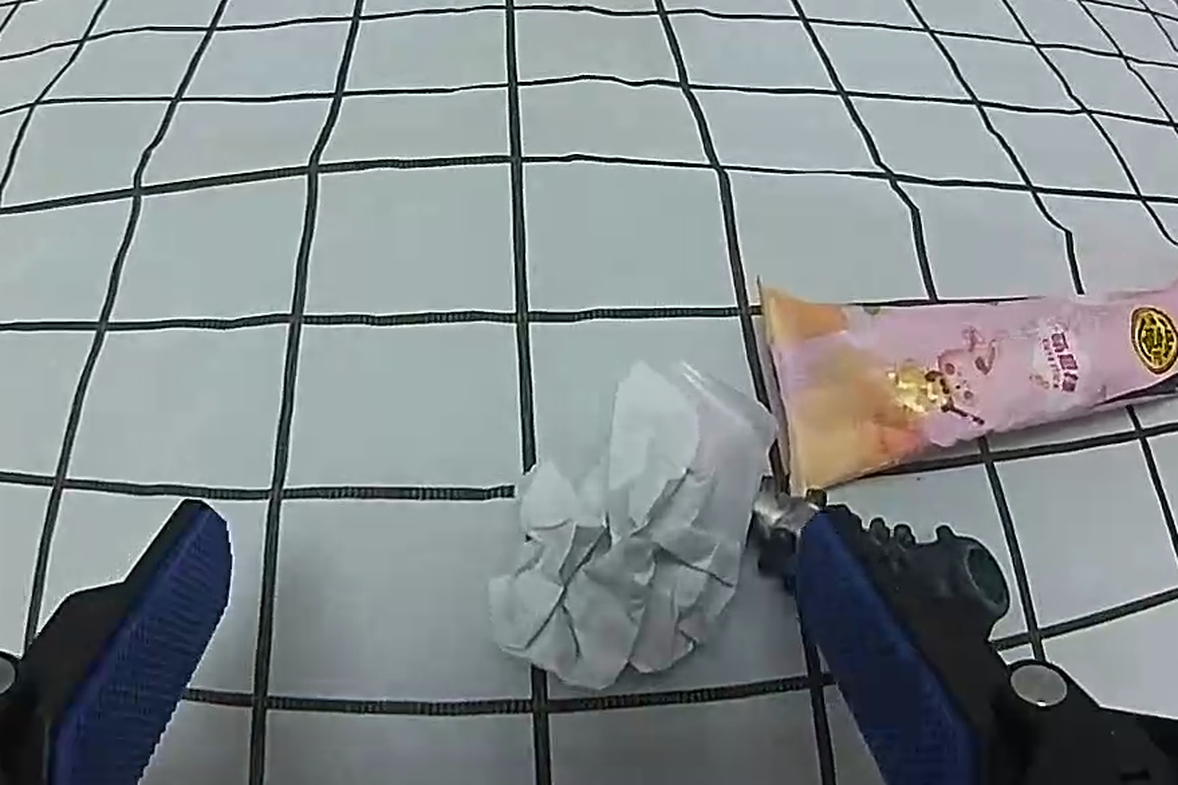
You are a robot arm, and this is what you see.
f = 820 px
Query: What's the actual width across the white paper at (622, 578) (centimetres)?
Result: ~3.6 centimetres
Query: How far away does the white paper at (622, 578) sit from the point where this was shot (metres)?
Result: ~0.116 metres
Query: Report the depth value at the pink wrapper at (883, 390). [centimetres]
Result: ~14.0 centimetres
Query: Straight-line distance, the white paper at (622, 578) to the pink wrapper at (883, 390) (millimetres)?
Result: ~62 millimetres
